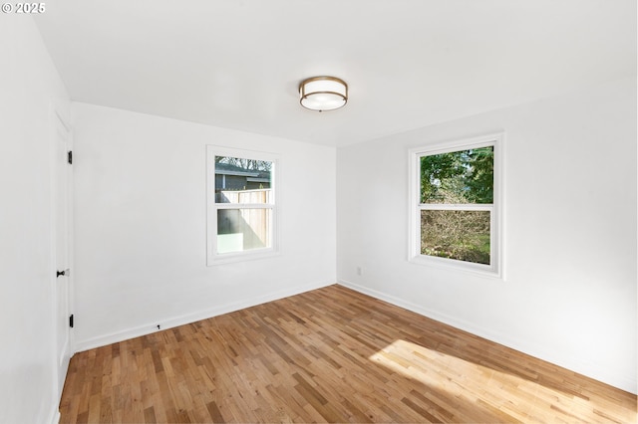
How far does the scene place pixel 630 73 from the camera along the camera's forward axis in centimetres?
212

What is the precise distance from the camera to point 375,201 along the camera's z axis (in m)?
4.21

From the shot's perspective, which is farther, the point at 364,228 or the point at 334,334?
the point at 364,228

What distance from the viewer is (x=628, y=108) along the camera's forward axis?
7.13 feet

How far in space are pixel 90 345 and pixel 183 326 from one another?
33.3 inches

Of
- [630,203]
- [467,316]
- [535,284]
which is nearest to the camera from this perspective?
[630,203]

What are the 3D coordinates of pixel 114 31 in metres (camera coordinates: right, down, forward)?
(-1.19, -1.05, 1.62)

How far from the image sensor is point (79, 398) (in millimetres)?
2053

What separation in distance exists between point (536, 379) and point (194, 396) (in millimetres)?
2724

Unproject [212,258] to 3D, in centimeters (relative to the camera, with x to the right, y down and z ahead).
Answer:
(-135, 59, 354)

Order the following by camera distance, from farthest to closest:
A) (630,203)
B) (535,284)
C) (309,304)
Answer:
(309,304) → (535,284) → (630,203)

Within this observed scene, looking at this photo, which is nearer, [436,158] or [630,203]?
[630,203]

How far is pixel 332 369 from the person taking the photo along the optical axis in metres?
2.42

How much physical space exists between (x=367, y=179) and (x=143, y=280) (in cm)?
322

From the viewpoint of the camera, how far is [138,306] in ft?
9.91

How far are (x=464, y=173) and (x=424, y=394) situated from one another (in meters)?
2.39

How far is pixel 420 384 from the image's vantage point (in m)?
2.22

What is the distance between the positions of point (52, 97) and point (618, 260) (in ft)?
14.4

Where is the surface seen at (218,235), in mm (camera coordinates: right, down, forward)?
(-1329, 311, 3691)

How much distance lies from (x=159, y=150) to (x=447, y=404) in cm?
360

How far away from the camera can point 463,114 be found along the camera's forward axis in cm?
309

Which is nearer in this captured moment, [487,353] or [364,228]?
[487,353]

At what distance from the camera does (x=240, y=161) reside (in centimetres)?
388
